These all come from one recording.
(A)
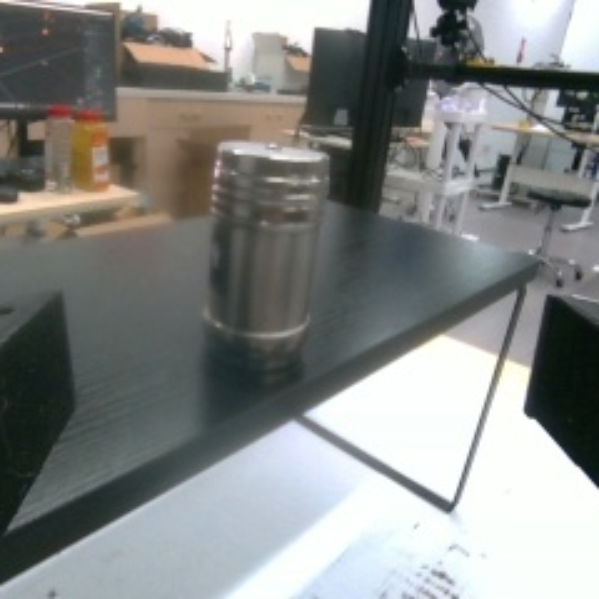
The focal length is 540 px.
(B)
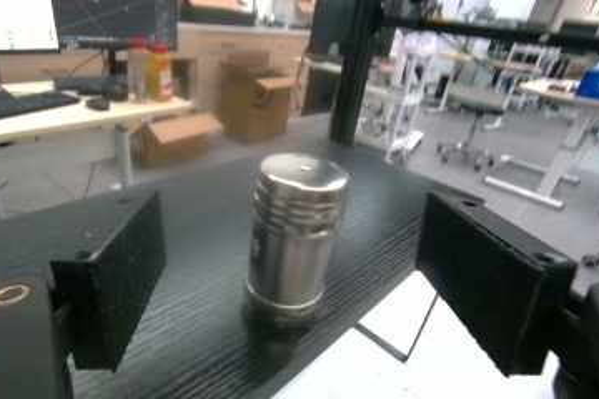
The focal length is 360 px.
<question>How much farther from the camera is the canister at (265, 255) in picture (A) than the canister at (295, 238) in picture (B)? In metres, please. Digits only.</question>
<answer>0.032</answer>
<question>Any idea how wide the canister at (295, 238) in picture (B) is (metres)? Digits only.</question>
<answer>0.037</answer>
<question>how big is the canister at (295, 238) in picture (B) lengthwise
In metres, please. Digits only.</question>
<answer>0.084</answer>
